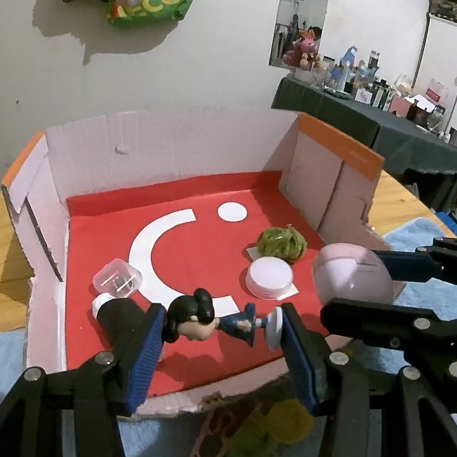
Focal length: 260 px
The physical width of the green pom at 287,244 comes out to 1 inch.
The camera sees the green pom at 287,244 at a depth of 9 inches.
Seen from the camera, the cardboard box at 85,171 lies at a depth of 9 inches.
